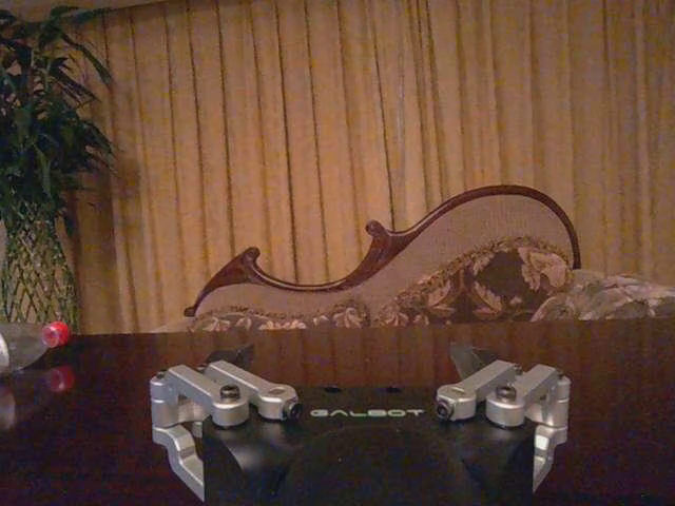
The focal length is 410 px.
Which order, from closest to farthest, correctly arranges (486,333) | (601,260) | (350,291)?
(486,333) < (350,291) < (601,260)

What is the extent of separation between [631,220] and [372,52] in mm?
1615

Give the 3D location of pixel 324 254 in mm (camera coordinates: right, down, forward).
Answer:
(-48, -6, 2364)

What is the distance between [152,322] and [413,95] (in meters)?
2.021

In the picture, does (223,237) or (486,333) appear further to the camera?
(223,237)

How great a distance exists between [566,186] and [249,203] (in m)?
1.725

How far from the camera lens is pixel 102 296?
258.4 cm

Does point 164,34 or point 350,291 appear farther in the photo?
point 164,34

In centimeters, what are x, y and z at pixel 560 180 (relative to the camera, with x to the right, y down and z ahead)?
(118.7, -39.1, 213.3)

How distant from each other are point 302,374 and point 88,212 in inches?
103.26

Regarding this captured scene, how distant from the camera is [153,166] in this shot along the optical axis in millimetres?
2474

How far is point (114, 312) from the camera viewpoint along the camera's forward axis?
8.427 ft

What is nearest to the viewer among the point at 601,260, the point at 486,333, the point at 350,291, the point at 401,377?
the point at 401,377

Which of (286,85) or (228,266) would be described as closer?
(228,266)

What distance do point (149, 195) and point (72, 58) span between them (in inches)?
33.05

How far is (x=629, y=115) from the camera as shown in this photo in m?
2.062

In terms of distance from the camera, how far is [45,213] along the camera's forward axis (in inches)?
75.38

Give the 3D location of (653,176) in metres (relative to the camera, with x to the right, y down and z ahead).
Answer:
(1.619, -0.400, 2.060)

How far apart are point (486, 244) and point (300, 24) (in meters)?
1.650

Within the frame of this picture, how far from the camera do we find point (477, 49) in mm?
2155

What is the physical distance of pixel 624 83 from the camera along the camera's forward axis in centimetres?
205.6

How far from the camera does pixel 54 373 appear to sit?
498 millimetres

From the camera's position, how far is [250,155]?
237.1cm
